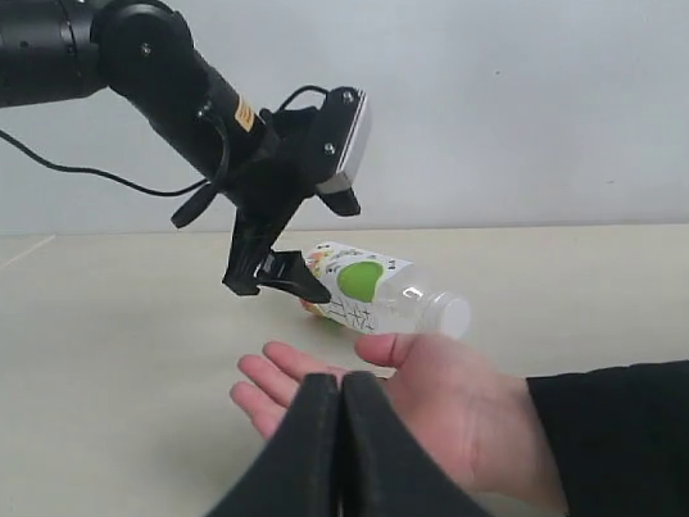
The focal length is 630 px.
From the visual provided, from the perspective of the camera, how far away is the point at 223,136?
38.2cm

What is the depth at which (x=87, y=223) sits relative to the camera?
0.96 meters

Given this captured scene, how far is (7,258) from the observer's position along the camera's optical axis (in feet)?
3.15

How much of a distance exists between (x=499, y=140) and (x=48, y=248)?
27.25 inches

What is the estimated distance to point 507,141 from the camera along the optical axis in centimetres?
65.2

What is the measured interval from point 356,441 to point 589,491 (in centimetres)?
20.2

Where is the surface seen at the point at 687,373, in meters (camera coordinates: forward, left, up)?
(0.267, -0.141, -0.047)

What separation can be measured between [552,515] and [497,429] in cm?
12.1

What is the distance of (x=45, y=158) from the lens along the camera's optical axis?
0.92m

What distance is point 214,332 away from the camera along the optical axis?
0.62 m

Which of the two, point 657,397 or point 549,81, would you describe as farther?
point 549,81

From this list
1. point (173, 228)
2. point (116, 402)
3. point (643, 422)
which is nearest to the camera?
point (643, 422)

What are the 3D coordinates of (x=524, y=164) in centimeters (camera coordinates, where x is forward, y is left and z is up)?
(65.8, -18.6, 9.7)

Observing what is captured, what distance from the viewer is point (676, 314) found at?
0.49 m

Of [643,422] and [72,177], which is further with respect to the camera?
[72,177]

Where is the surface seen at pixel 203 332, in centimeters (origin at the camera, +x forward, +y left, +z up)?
(62.9, 14.0, -7.4)

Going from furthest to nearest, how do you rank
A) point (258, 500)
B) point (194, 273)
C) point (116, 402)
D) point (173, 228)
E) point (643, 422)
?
point (173, 228)
point (194, 273)
point (116, 402)
point (643, 422)
point (258, 500)

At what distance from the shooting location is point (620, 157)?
619 millimetres

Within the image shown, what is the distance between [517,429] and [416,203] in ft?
1.55

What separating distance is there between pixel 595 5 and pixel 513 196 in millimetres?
201

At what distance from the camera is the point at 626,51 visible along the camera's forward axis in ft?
1.87

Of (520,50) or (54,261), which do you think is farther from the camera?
(54,261)

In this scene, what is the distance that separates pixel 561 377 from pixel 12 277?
32.06 inches
